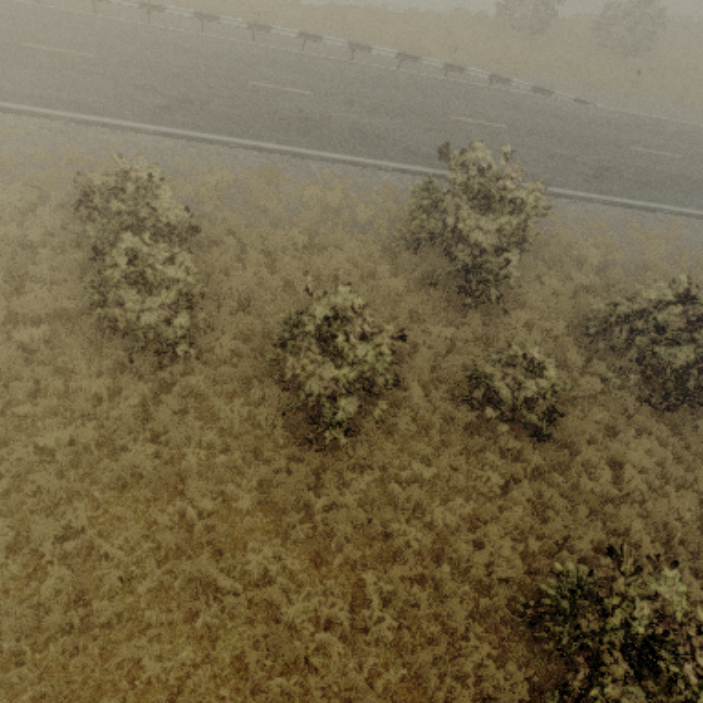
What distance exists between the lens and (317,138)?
18144 millimetres

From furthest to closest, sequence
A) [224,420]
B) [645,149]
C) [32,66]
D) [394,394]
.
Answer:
[645,149] > [32,66] > [394,394] > [224,420]

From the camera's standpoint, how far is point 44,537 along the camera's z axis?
9620mm

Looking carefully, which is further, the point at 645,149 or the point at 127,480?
the point at 645,149

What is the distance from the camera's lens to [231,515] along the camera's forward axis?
35.0 feet

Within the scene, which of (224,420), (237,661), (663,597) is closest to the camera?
(663,597)

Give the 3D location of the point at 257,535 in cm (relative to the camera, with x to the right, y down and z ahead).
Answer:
(-160, 302, 1041)

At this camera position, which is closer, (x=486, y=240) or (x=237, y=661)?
(x=237, y=661)

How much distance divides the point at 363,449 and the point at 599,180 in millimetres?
14566

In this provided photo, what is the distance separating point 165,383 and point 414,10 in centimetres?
2426

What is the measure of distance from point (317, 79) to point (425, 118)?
14.0 ft

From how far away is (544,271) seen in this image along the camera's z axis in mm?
16483

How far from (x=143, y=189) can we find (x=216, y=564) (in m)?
7.60

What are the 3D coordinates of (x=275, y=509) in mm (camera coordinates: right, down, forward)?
(-1358, 2721, 10880)

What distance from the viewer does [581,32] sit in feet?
101

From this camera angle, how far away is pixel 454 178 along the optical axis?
1428 centimetres

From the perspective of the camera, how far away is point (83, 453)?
10.7m

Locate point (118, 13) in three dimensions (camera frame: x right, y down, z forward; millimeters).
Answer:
(-9186, -13321, 21325)

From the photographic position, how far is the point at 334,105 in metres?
19.6

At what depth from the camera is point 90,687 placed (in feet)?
28.9

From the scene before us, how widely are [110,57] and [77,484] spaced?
15172mm

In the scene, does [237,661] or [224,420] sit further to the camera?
[224,420]

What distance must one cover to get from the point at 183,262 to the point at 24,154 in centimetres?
783
